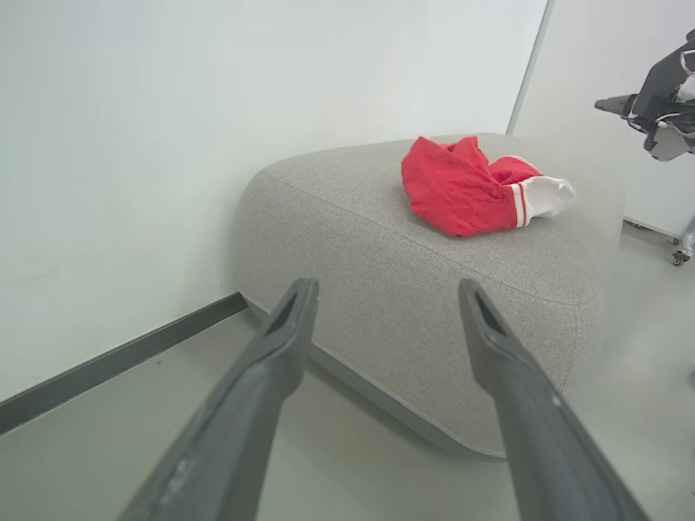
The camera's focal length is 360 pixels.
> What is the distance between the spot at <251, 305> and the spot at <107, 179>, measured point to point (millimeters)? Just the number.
271
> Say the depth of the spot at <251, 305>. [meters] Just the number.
0.618
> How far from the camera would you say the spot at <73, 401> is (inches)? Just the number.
21.0
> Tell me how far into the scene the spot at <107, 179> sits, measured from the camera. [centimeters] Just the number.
46.8
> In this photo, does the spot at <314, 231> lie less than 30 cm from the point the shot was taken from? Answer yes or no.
No
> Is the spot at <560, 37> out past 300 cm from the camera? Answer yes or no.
No
